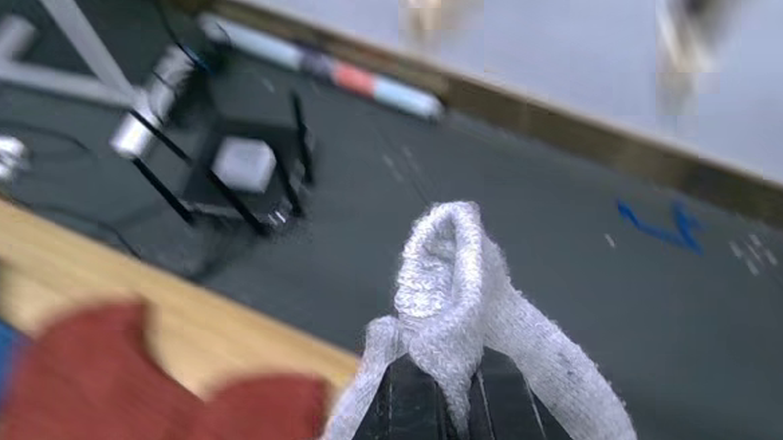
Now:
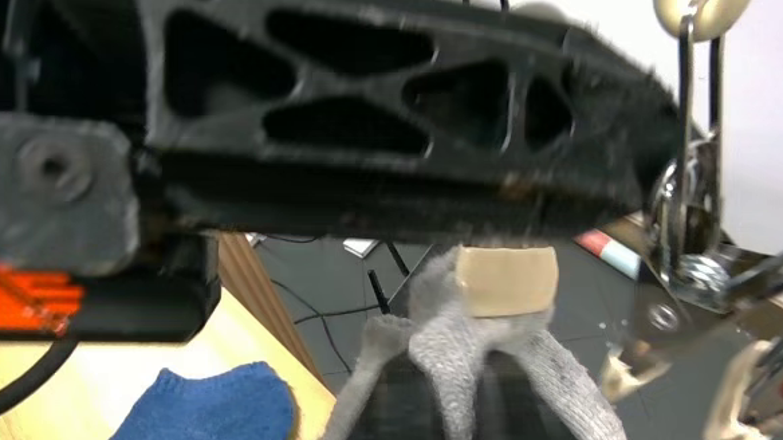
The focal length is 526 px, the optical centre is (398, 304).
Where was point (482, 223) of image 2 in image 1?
moved
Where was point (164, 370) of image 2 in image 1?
out of view
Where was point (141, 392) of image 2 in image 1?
out of view
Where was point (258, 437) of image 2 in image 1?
out of view
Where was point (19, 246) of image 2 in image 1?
out of view
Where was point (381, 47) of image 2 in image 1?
out of view
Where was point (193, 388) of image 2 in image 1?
out of view
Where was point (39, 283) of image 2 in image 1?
out of view
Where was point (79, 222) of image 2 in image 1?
out of view
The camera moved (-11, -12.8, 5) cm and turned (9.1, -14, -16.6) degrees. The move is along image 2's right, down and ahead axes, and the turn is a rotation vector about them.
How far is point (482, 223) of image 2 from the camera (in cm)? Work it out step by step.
In image 1: it moved, so can't triangulate
Estimated depth ≈ 6.5 cm
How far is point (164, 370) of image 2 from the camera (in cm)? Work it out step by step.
In image 1: out of view, so can't triangulate
Estimated depth ≈ 32.3 cm
